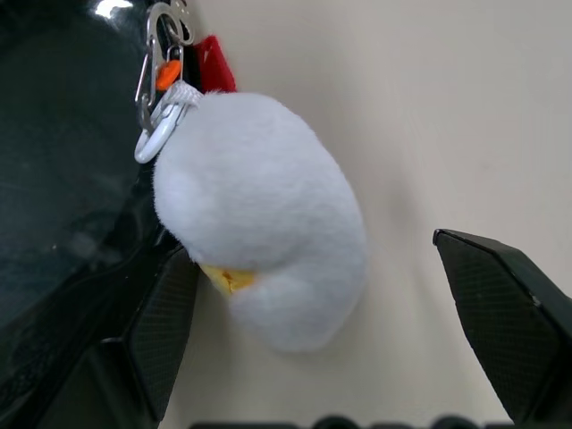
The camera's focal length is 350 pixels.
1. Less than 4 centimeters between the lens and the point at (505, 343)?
No
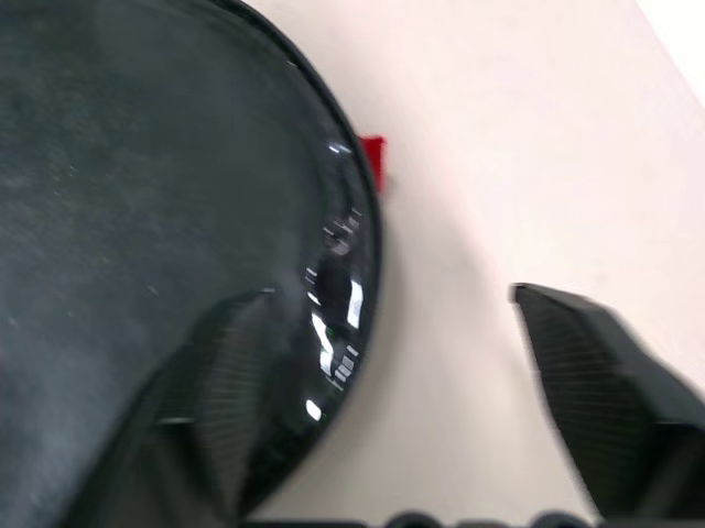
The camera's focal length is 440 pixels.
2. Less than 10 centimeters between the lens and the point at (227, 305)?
Yes
